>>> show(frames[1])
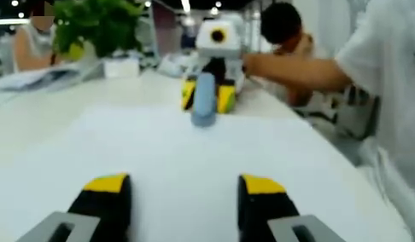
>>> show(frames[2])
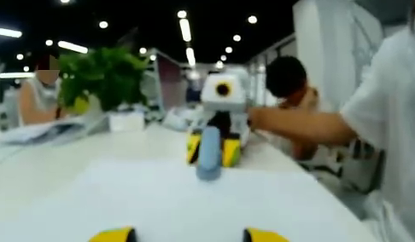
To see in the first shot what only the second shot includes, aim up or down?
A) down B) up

B

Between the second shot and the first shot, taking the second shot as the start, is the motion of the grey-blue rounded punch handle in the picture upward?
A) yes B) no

A

